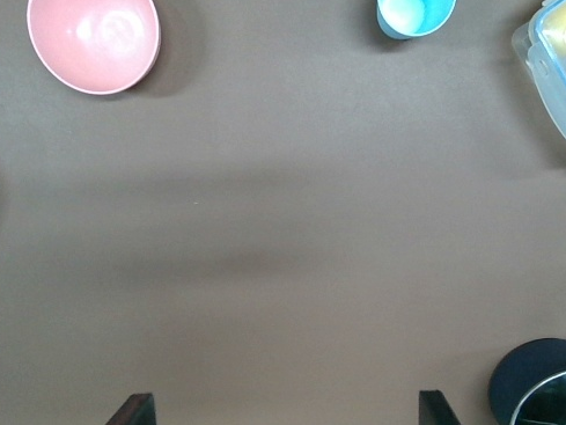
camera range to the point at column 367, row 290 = 58.3 cm
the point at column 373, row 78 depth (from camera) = 53.2 cm
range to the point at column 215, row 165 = 56.7 cm
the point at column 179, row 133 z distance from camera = 56.3 cm
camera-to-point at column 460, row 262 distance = 56.6 cm
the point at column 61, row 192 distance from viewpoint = 58.9 cm
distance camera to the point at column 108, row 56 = 53.7 cm
